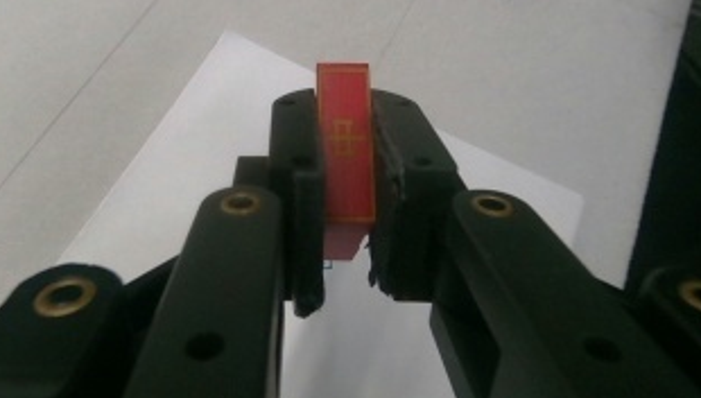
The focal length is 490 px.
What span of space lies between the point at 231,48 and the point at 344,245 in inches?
4.28

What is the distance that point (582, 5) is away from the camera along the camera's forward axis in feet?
0.72

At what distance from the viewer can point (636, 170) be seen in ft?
0.62

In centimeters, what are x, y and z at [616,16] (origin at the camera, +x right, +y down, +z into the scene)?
(11.4, -7.9, 21.9)

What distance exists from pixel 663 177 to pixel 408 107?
173 mm

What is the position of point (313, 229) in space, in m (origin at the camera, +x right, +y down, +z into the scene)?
(-0.007, 0.005, 0.088)

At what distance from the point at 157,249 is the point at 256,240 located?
96mm

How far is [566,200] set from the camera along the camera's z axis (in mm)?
181

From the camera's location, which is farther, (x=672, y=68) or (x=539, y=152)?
(x=672, y=68)

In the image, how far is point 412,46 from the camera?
0.648ft

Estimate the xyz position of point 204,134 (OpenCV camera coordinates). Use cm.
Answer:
(-5.2, -2.3, 16.9)

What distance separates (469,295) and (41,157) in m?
0.15

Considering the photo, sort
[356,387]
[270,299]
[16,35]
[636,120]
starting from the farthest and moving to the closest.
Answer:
[636,120] > [16,35] > [356,387] > [270,299]

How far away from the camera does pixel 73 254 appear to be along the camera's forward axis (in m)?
0.15

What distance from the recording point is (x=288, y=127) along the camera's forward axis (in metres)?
0.10

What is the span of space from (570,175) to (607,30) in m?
0.07

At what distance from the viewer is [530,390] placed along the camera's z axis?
5.9 centimetres

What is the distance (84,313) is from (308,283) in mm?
41

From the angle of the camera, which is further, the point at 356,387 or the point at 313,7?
the point at 313,7

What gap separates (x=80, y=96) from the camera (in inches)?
6.67

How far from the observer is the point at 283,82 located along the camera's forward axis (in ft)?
0.60

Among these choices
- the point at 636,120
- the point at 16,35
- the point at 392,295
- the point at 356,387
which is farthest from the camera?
the point at 636,120
